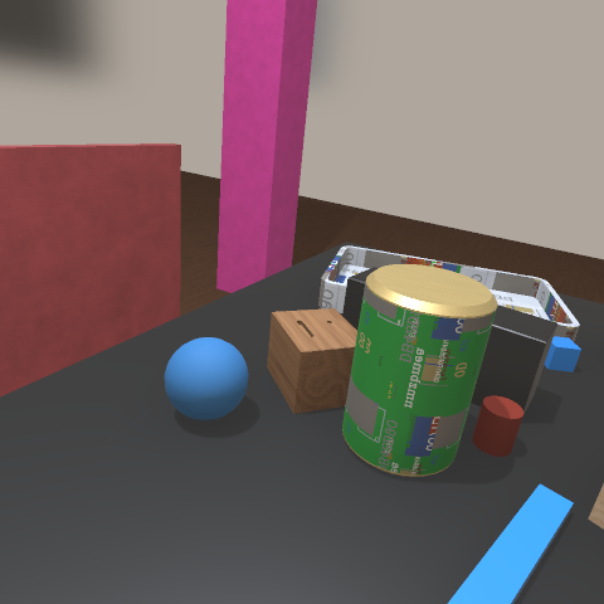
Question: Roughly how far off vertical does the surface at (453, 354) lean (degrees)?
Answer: 0

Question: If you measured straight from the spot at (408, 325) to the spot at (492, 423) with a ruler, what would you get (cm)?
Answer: 10.8

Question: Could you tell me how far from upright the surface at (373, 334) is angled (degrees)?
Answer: 0

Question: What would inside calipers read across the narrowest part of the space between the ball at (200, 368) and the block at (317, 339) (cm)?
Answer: 3.0

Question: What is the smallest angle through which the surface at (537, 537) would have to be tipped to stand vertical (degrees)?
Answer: 90

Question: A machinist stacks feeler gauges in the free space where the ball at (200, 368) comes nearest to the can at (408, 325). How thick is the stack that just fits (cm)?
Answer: 6.4

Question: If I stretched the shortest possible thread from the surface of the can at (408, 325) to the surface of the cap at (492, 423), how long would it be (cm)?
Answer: 1.5

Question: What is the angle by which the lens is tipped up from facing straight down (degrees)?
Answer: 68

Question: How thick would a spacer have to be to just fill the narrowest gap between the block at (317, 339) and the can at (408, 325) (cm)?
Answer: 0.6

